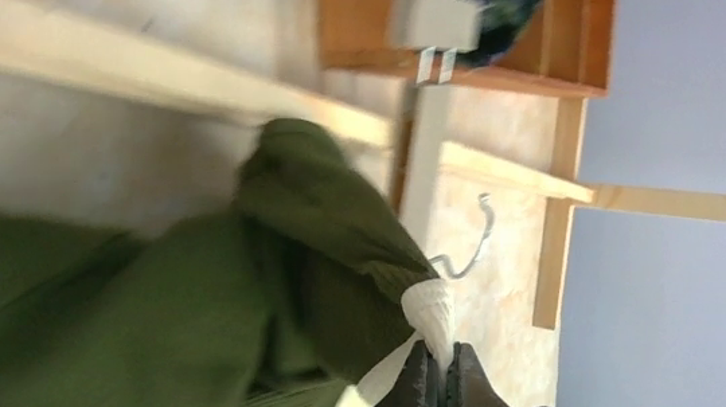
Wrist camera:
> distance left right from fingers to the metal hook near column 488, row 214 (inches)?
1.3 right
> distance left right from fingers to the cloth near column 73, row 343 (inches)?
4.3 left
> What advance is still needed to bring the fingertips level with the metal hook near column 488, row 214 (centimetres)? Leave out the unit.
25.8
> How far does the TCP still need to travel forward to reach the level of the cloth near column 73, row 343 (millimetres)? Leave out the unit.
14
